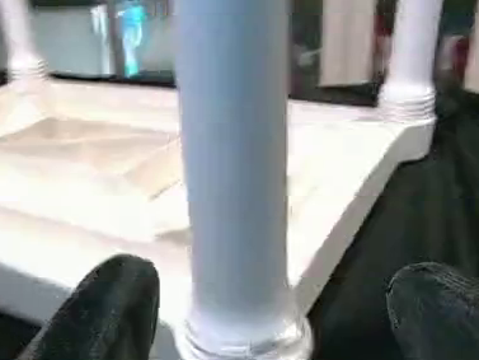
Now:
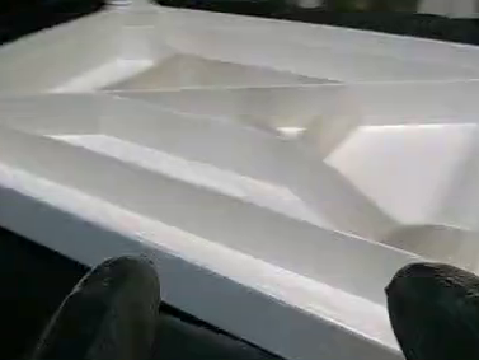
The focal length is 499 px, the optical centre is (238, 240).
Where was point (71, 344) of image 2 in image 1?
on the gripper
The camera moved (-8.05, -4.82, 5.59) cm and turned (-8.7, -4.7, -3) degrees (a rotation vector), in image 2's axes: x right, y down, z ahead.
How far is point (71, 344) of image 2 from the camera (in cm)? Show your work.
In image 1: it moves with the camera, so can't triangulate
Estimated depth ≈ 7.3 cm
